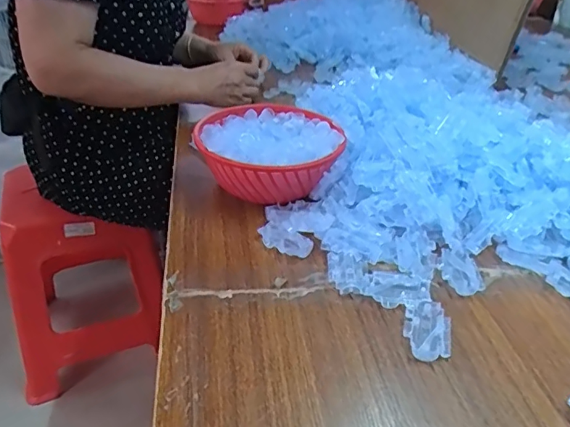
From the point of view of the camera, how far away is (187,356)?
1.465 feet

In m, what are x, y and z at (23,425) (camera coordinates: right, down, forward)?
(-0.611, 0.494, 1.148)

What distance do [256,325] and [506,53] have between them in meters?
0.810

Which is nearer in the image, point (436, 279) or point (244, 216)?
point (436, 279)

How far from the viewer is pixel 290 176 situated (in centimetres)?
61.3

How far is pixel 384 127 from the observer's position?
2.298 ft

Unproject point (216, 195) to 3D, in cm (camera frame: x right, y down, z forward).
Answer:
(-9.7, -2.6, 69.4)

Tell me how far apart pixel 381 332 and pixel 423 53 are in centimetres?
83.6

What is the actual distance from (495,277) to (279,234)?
0.824 feet

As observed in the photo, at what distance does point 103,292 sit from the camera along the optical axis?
4.629 feet

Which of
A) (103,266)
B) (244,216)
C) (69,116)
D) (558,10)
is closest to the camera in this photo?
(244,216)

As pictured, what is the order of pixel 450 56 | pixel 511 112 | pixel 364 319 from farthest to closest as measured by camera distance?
1. pixel 450 56
2. pixel 511 112
3. pixel 364 319

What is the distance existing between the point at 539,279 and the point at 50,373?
1058 millimetres

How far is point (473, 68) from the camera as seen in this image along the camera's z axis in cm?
103.7

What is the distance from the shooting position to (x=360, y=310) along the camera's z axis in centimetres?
50.6

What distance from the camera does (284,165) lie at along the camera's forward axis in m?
0.603

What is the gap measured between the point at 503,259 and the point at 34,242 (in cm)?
87.4

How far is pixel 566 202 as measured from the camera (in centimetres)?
60.3

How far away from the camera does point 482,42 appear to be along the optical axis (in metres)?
1.047

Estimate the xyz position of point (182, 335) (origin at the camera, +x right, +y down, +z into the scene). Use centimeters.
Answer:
(-9.7, 11.5, 46.4)

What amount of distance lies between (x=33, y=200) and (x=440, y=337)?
895 millimetres

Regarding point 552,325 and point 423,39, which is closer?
point 552,325

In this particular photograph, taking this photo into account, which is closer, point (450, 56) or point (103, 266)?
point (450, 56)
